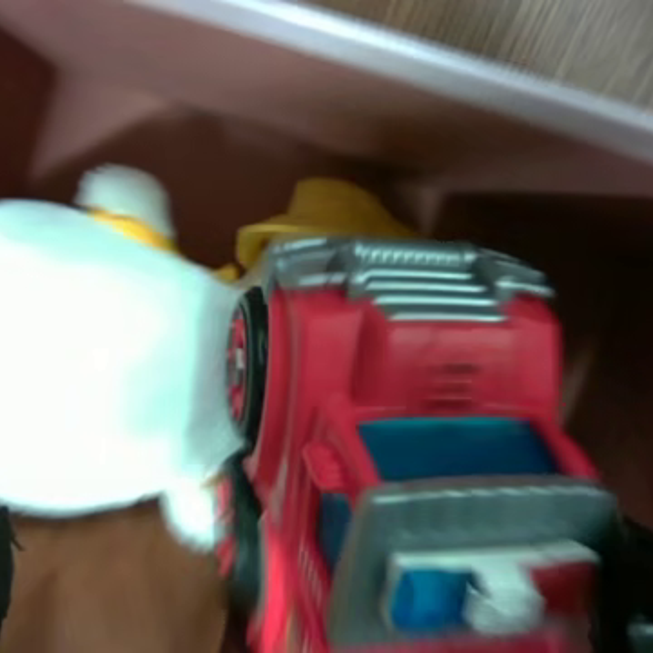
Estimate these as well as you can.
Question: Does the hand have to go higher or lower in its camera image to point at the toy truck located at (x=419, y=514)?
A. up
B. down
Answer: A

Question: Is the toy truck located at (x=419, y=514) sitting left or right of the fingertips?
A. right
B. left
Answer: A

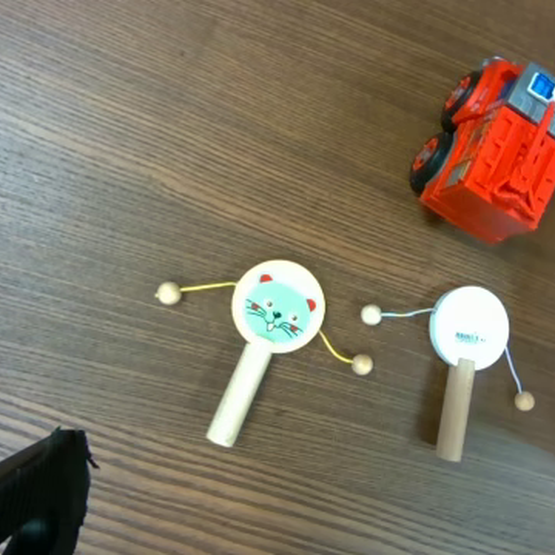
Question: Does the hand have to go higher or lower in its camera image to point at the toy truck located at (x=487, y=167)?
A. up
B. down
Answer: A

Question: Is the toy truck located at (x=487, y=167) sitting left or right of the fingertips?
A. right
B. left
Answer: A

